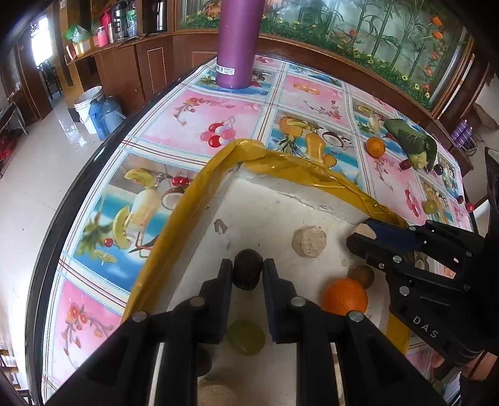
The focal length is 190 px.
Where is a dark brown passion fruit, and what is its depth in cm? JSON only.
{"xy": [247, 267], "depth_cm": 11.3}
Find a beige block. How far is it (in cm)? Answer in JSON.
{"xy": [309, 242], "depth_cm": 13.7}
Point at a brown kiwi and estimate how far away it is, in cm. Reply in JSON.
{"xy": [361, 275], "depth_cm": 12.8}
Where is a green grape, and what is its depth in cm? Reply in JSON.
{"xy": [246, 337], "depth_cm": 10.1}
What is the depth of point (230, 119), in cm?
22.3
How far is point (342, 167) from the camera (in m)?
0.209
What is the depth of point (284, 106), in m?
0.256
